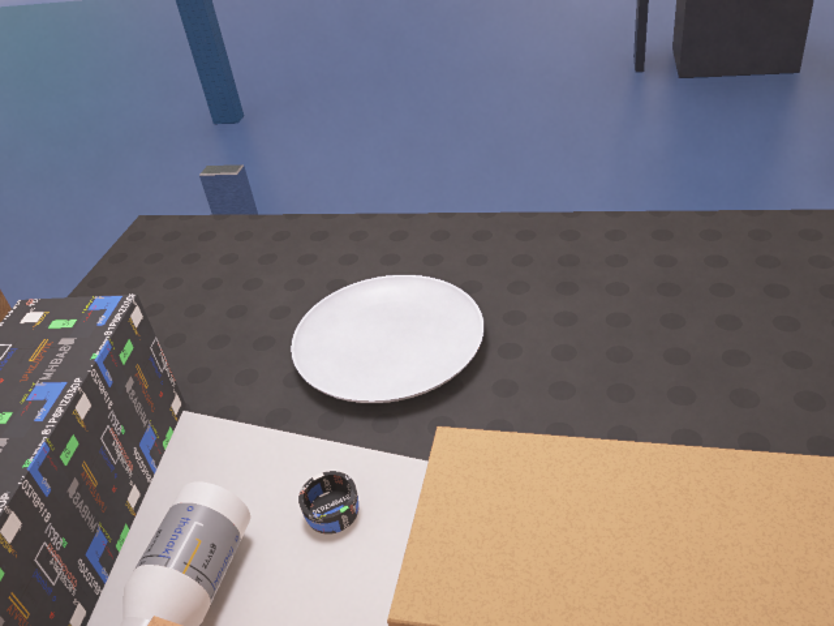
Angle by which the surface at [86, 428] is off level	90 deg
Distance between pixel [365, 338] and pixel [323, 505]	16 cm
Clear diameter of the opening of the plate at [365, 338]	14 cm
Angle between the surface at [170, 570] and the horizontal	19 deg
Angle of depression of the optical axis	38 deg
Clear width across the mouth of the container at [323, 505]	3 cm
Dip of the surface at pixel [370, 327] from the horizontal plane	0 deg
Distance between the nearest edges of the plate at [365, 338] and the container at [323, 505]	6 cm
